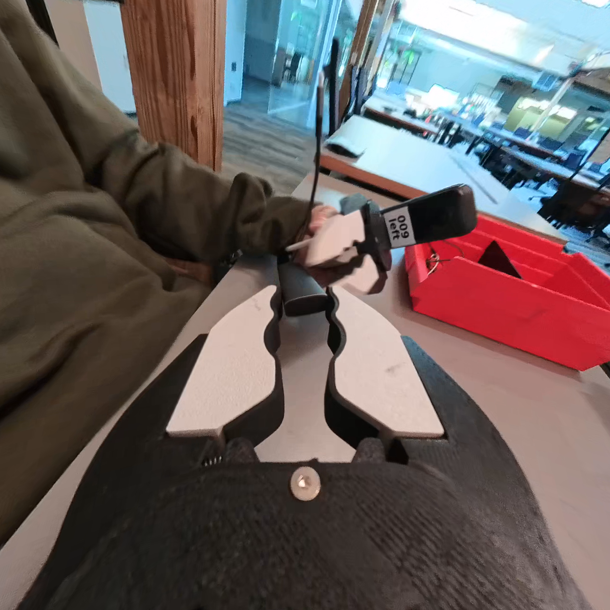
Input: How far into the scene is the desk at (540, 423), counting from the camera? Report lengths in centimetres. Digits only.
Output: 29.0
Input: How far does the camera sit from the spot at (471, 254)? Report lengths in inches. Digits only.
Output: 19.3
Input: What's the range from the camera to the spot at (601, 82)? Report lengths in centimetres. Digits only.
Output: 437.5
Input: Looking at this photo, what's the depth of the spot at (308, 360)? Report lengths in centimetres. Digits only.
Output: 27.1
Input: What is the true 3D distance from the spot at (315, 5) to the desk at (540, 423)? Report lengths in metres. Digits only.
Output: 6.312
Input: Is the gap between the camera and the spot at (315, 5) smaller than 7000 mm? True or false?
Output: true
